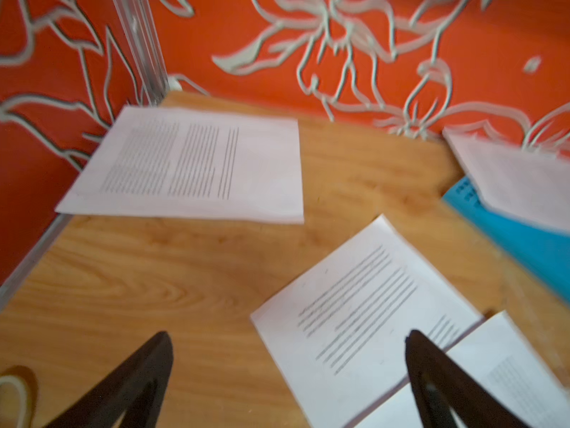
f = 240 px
> What's farther from the viewpoint: point [217, 57] or point [510, 231]? Tell me briefly.
Looks like point [217, 57].
> Depth reading at point [305, 238]? Tell me briefly.
0.302m.
> Measured from the camera, is point [342, 78] farther than point [535, 237]? Write 1 for yes and 0 for no.
1
> Can you tell how far point [262, 224] is from the camera? Tell me briefly.
Close to 0.307m.
> Estimate depth: point [381, 334]. Tell me briefly.
0.250m, roughly.
